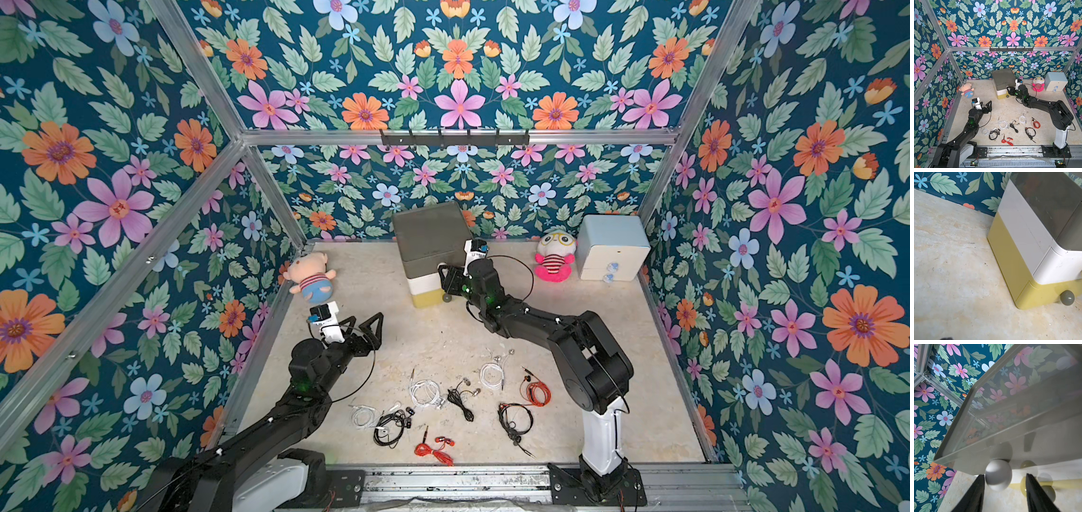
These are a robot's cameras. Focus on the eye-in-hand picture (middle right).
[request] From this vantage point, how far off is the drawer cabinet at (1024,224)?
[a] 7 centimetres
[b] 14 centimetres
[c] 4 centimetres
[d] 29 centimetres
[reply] [d] 29 centimetres
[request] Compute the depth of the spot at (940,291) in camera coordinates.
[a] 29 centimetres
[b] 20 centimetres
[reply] [a] 29 centimetres
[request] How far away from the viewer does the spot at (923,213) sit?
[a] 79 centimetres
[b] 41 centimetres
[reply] [b] 41 centimetres
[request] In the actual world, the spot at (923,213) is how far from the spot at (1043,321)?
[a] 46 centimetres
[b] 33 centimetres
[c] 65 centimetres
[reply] [b] 33 centimetres
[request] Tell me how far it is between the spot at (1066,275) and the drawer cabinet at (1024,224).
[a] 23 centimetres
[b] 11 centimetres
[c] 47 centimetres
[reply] [b] 11 centimetres
